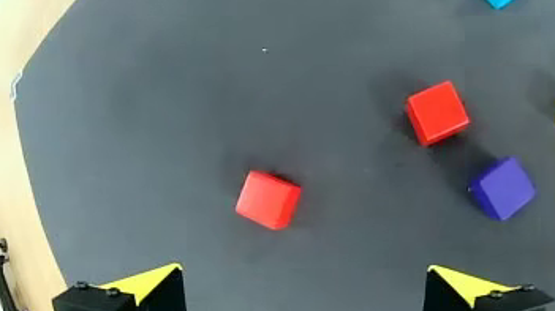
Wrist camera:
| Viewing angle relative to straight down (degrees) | 19 |
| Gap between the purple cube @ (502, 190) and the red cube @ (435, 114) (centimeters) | 2.9 |
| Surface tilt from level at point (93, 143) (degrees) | 0 |
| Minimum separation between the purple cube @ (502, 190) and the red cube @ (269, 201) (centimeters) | 11.0 |
